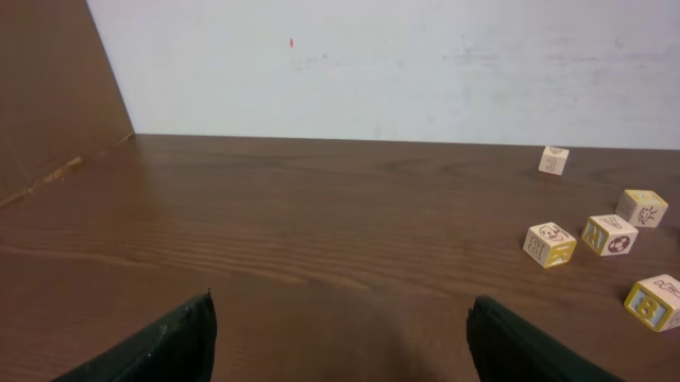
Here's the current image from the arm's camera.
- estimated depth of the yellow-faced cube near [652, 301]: 26.6 cm.
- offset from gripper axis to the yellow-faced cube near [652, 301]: Right 24.2 cm, then down 12.2 cm.
